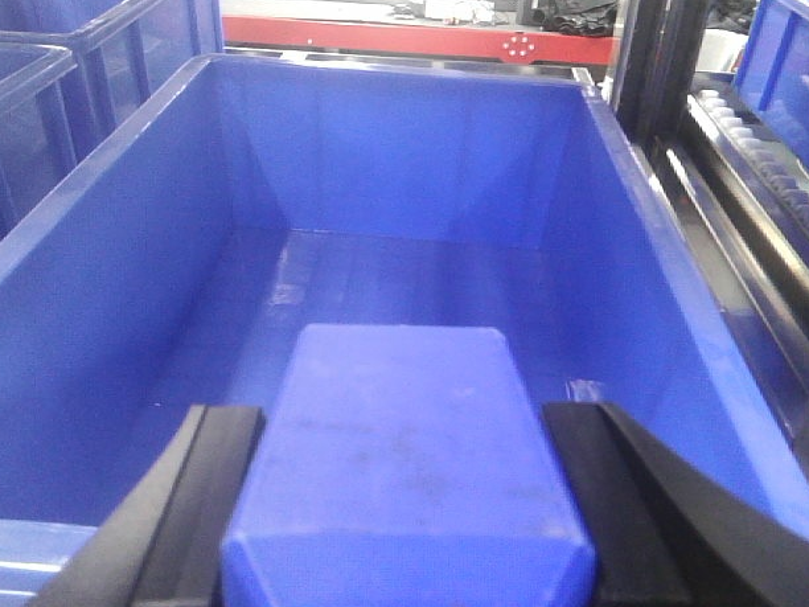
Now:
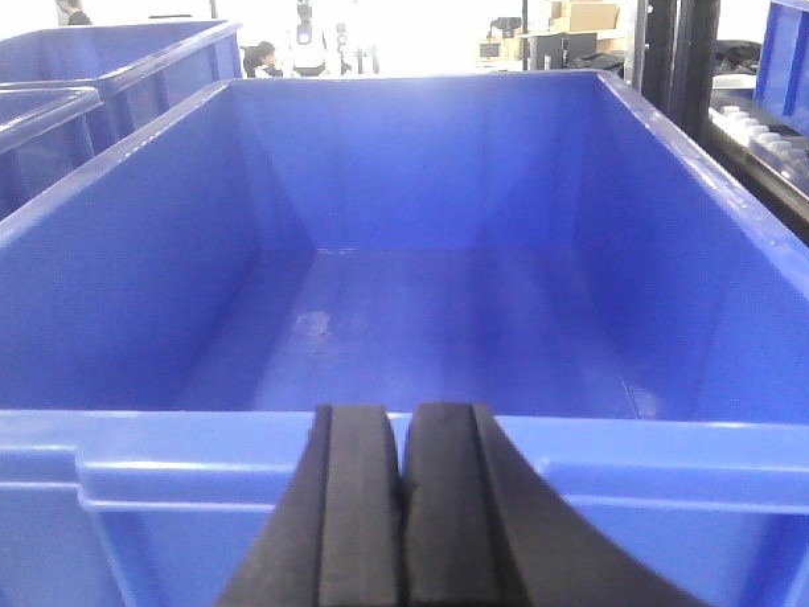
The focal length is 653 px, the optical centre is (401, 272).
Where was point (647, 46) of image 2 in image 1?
[636, 29]
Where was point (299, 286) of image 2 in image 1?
[272, 271]
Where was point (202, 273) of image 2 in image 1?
[178, 264]
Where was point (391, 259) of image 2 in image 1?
[364, 247]
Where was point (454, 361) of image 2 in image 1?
hidden
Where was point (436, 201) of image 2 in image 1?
[413, 193]
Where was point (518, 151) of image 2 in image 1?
[497, 153]
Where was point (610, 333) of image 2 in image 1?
[565, 351]
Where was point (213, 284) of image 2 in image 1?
[188, 273]
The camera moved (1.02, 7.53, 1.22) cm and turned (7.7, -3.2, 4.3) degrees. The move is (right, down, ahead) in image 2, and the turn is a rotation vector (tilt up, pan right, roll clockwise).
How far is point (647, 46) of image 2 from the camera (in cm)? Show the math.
Same point in image 1: (636, 29)
Lens distortion: small
Corrected for the turn = (636, 29) rotated by (-7.7, 3.2, -4.3) degrees = (652, 103)
Shift in y = 103 - 46 = 57 px
Pixels from centre = 103 - 272 = -169 px
Depth = (focal length × move down - pixels from centre × move ahead) / shift = (653 × 7.53 - (-169) × 1.22) / 57 = (4917.09 - (-206.18)) / 57 = 5123.27 / 57 = 89.9 cm
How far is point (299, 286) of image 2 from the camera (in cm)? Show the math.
Same point in image 1: (272, 271)
Lens distortion: small
Corrected for the turn = (272, 271) rotated by (-7.7, 3.2, -4.3) degrees = (312, 367)
Shift in y = 367 - 286 = 81 px
Pixels from centre = 367 - 272 = 95 px
Depth = (focal length × move down - pixels from centre × move ahead) / shift = (653 × 7.53 - 95 × 1.22) / 81 = (4917.09 - 115.9) / 81 = 4801.19 / 81 = 59.3 cm
